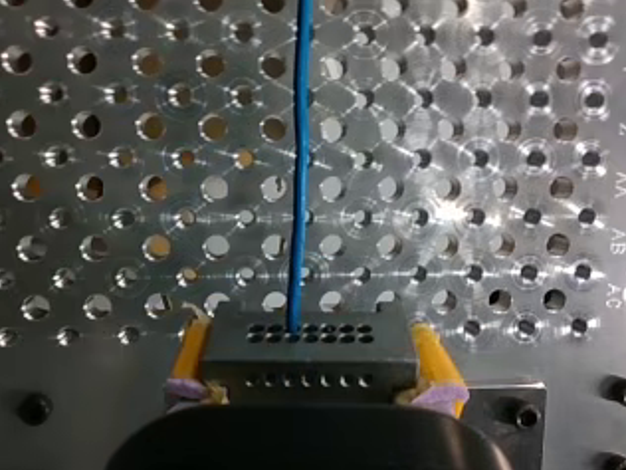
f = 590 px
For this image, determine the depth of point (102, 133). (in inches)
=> 7.6
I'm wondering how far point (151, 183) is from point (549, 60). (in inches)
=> 5.5
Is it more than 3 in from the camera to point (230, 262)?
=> Yep.
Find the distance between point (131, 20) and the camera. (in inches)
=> 7.5
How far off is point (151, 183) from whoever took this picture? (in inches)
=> 7.8
